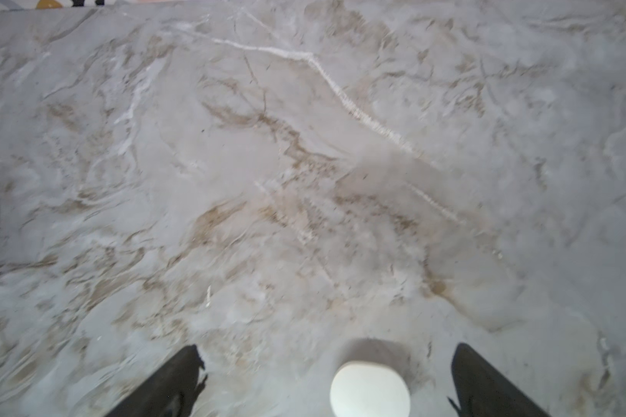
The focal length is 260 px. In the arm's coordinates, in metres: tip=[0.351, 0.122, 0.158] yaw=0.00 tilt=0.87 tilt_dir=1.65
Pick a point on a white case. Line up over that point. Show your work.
White case: at (369, 396)
Where the gripper would land: (339, 340)
Offset right in the picture: about 0.023 m
Offset up in the picture: about -0.035 m
Picture right, in the arm's axes = (cos(yaw), sin(yaw)) = (cos(0.00), sin(0.00)) = (1.000, 0.000)
Picture up, in the arm's axes = (-sin(yaw), cos(yaw)) = (0.000, 1.000)
Move = offset right * picture right + offset up * picture up = 0.023 * (1.000, 0.000) + (-0.035) * (0.000, 1.000) = (0.023, -0.035) m
Target = tip + move = (0.351, 0.122) + (0.023, -0.035) = (0.374, 0.087) m
Distance to move = sqrt(0.023^2 + (-0.035)^2) = 0.042 m
Already lined up (within 0.02 m)? 0.042 >= 0.02, so no
